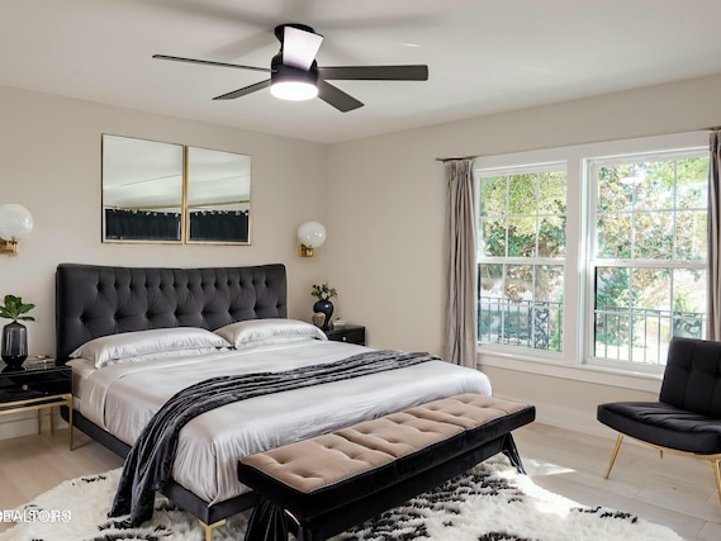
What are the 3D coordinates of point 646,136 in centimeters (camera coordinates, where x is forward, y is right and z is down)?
(402, 202, -95)

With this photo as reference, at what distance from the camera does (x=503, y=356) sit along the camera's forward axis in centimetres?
482

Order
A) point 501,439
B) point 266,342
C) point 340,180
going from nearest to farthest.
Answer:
point 501,439
point 266,342
point 340,180

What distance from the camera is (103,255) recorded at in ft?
15.1

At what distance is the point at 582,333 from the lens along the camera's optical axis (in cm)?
445

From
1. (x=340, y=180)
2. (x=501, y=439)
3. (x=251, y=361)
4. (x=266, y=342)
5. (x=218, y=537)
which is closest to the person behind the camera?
(x=218, y=537)

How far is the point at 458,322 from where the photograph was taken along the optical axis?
5.05 metres

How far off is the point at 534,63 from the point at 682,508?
2664mm

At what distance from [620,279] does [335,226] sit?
2.97m

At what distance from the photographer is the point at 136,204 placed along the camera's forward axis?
15.6ft

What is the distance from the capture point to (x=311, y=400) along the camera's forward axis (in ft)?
9.79

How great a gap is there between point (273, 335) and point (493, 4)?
3058 millimetres

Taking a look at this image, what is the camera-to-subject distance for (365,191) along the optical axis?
586 centimetres

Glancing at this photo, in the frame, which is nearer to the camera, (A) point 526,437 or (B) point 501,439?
(B) point 501,439

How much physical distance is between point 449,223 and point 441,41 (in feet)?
7.07

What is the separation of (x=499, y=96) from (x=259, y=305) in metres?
2.82

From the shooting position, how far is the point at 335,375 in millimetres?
3526

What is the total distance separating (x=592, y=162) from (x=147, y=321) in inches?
147

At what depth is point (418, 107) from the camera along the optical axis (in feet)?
15.0

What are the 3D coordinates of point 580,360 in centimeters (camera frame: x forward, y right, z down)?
(444, 172, 70)

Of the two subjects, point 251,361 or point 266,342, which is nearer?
point 251,361

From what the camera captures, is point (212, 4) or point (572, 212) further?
point (572, 212)

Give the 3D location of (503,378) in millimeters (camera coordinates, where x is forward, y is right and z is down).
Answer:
(4831, 1214, 913)
